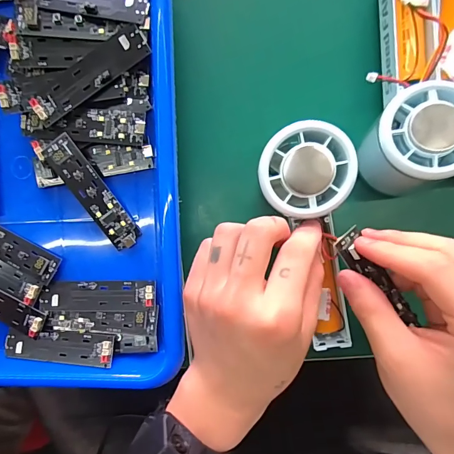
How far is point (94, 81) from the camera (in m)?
0.248
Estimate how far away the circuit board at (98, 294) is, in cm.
27.4
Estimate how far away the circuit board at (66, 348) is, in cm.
27.4
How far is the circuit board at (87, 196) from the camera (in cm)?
26.7
